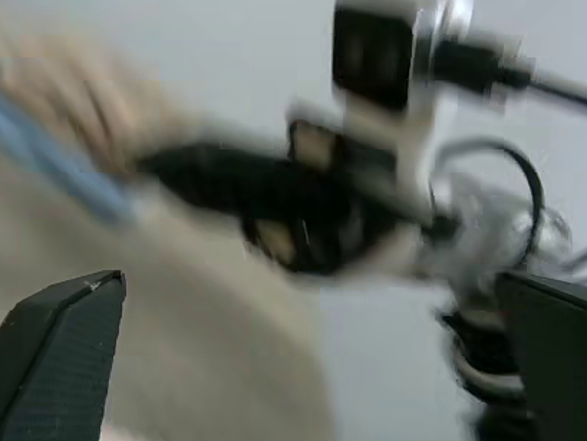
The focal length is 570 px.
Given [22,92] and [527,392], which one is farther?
[22,92]

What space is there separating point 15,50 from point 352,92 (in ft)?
0.90

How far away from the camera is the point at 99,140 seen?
0.36 metres

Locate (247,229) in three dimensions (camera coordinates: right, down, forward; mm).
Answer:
(-19, 4, 235)

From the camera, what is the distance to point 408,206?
0.23 m

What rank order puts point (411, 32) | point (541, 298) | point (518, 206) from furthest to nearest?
1. point (518, 206)
2. point (411, 32)
3. point (541, 298)

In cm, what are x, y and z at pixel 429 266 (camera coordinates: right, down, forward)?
(6.0, 2.1, 25.7)

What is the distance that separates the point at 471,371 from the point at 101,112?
274 mm

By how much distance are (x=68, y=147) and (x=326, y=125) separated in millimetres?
206

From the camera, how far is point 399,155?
8.96 inches

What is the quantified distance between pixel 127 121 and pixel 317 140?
187 millimetres

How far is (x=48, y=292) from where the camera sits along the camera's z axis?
8.1cm

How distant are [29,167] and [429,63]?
27.8cm

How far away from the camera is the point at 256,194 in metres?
0.23

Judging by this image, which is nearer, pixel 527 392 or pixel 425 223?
pixel 527 392

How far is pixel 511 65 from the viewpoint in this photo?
21.3cm

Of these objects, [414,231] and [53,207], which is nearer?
[414,231]

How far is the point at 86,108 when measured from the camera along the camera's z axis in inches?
14.16

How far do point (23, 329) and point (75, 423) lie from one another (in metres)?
0.02

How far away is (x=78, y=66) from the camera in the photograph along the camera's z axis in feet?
1.30

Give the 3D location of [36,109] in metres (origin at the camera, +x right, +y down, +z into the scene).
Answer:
(-0.163, -0.070, 0.350)

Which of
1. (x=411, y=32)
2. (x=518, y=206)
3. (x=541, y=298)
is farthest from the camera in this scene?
(x=518, y=206)

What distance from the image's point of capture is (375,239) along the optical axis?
22.9 centimetres
